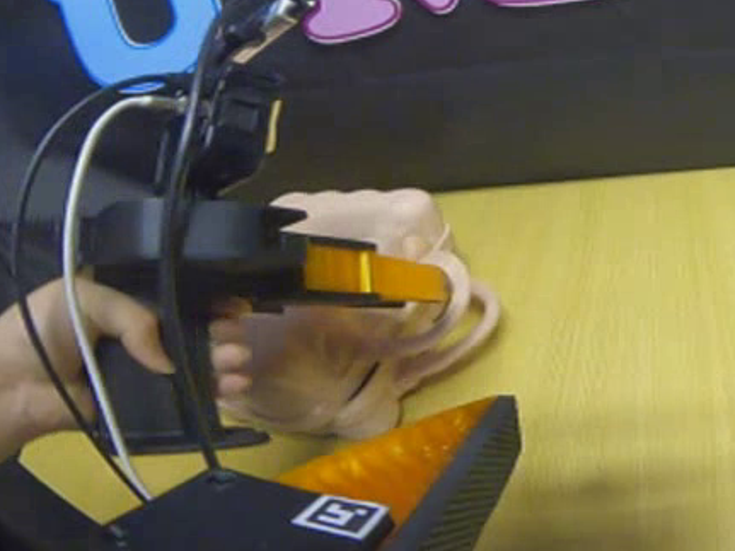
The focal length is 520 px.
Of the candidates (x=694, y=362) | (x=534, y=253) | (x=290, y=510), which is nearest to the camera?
(x=290, y=510)

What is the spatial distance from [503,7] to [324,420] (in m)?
0.49

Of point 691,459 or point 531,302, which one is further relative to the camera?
point 531,302

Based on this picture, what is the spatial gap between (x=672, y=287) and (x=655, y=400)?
0.482ft

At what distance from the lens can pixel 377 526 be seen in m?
0.08

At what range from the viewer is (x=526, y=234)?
1.923 ft

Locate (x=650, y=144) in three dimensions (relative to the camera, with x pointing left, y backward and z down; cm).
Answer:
(-34.9, -56.0, -19.2)

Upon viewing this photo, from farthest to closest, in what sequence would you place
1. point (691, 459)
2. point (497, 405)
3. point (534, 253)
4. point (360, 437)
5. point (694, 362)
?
point (534, 253) > point (360, 437) > point (694, 362) > point (691, 459) > point (497, 405)

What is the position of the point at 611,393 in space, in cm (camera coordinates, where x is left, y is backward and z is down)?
(-18.1, -35.7, 10.6)

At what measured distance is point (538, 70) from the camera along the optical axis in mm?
533

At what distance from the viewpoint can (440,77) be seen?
586mm

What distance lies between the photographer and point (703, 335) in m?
0.35

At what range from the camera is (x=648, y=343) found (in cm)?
37.7

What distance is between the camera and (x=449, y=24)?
522 mm

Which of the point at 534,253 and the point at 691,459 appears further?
the point at 534,253

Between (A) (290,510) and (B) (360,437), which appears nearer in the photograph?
(A) (290,510)

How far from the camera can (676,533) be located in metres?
0.24

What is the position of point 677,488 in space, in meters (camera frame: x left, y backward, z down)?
(-0.180, -0.265, 0.166)

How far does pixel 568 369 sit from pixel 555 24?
0.41 metres

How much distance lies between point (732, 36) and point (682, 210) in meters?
0.24

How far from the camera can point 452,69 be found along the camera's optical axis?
570 millimetres

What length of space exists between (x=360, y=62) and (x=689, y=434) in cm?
57.8

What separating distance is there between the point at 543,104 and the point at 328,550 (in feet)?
2.01
